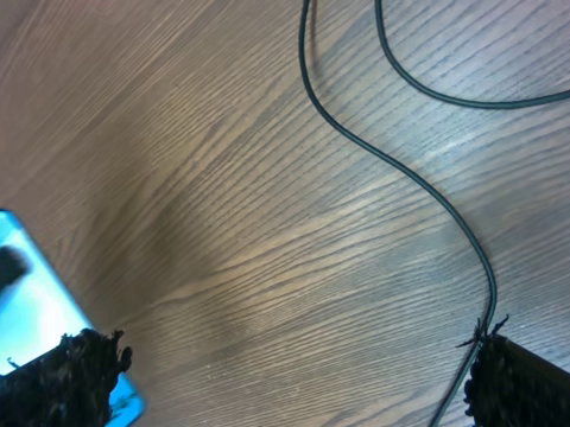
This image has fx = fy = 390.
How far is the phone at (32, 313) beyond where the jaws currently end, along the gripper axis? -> 11 cm.
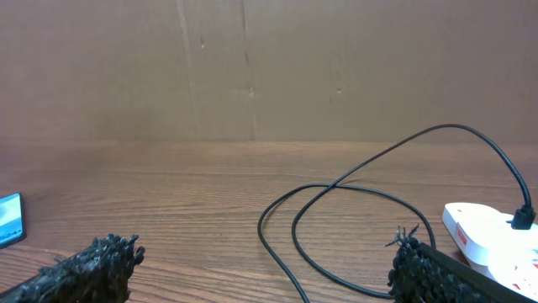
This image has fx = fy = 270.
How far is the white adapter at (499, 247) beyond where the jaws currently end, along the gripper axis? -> 13 cm.
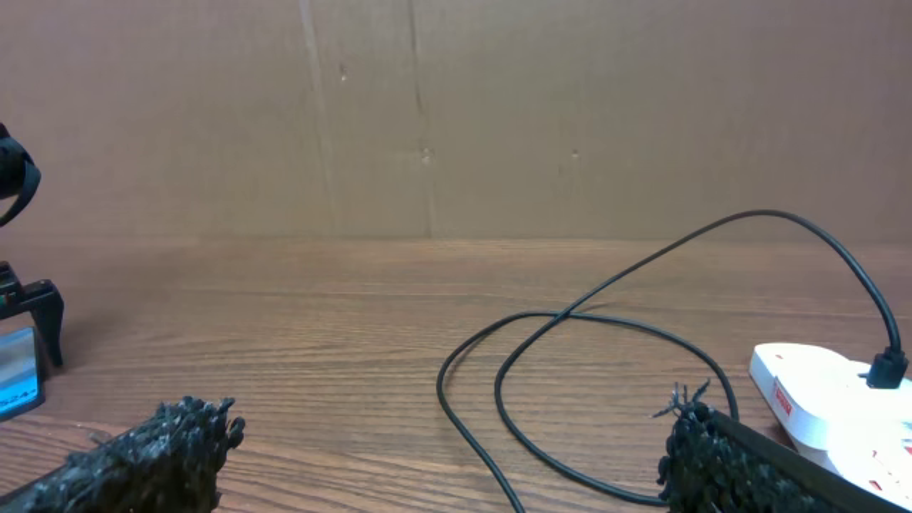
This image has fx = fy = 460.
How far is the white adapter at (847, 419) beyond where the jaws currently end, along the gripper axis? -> 13 cm.
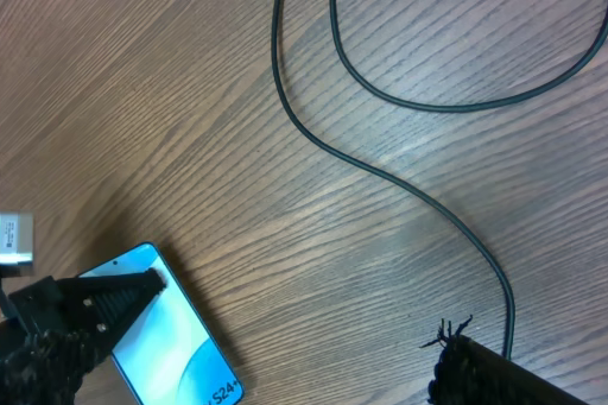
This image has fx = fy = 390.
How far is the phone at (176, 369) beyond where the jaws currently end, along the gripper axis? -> 15 cm.
